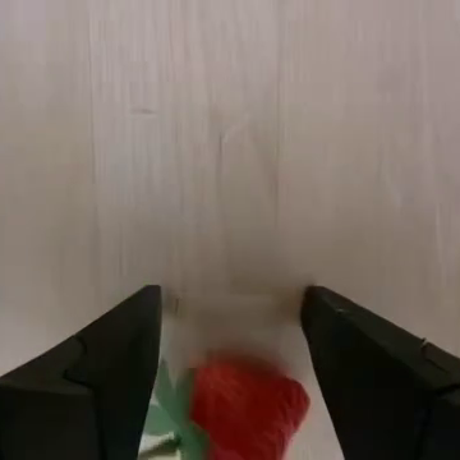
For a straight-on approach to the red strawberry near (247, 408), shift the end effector 0.4cm right and 2.1cm down.
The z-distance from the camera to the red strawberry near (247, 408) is 10.3cm.
